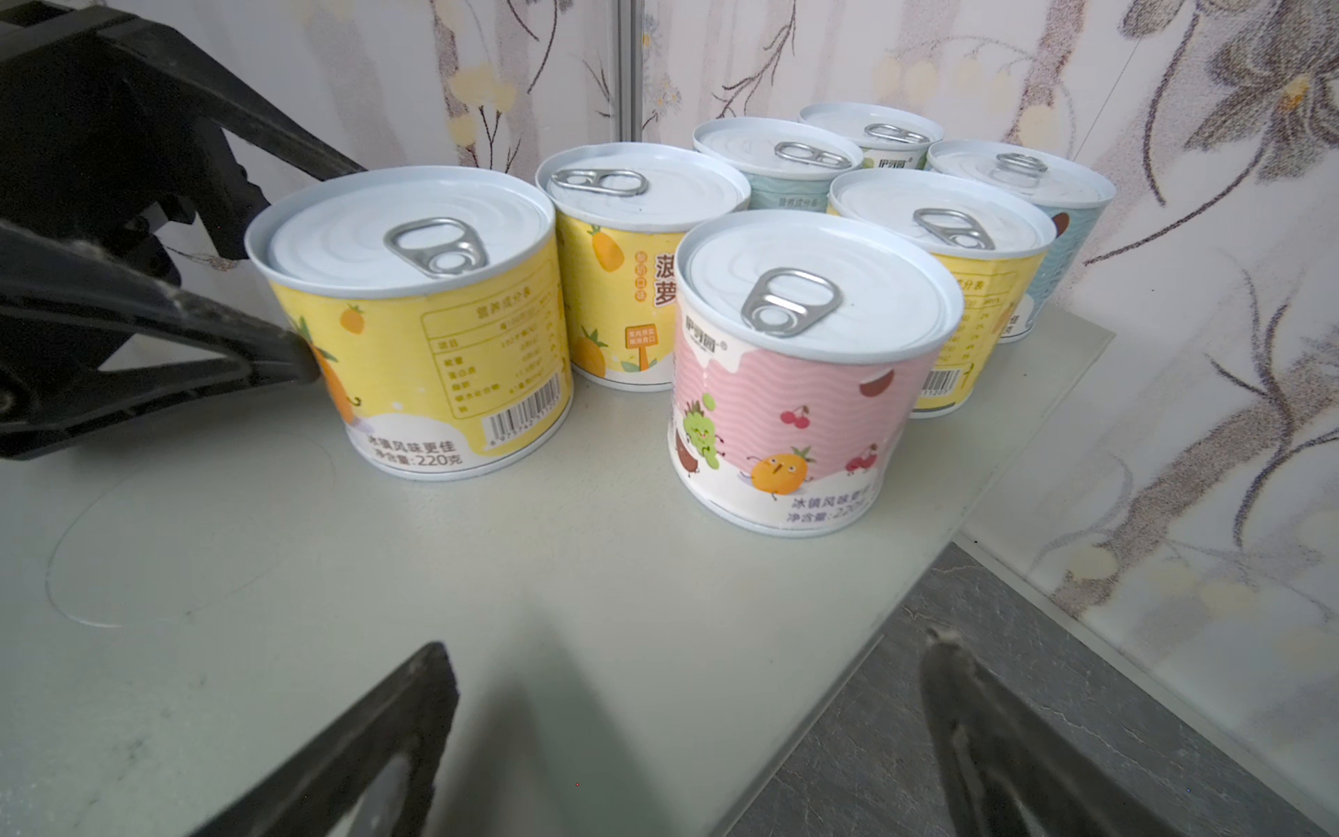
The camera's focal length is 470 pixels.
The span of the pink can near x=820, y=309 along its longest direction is 9.5 cm.
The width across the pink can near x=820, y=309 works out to 6.2 cm.
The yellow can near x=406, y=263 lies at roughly 12.0 cm from the camera.
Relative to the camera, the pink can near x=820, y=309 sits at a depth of 11.7 cm.
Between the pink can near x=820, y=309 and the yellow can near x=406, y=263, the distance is 10.5 cm.
